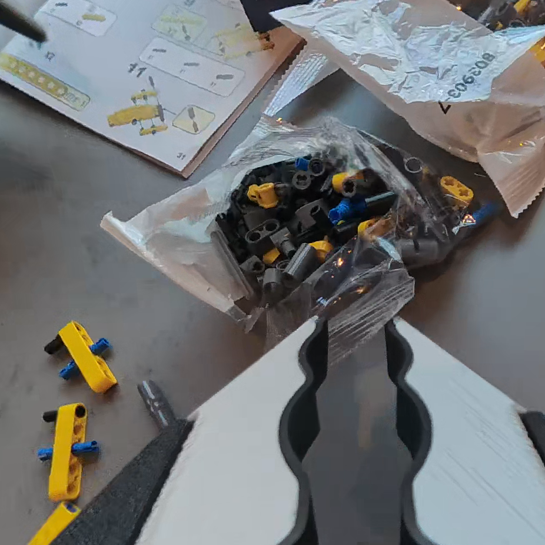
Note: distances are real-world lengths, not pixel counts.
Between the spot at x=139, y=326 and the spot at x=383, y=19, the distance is 16 cm.
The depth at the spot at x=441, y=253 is 17 cm.
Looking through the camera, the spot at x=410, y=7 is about 20 cm away.
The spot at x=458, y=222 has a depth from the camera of 18 cm.
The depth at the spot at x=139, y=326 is 23 cm.
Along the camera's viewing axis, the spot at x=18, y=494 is 21 cm out.
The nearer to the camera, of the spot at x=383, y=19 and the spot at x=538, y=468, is the spot at x=538, y=468.
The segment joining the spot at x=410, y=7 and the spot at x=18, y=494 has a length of 25 cm.
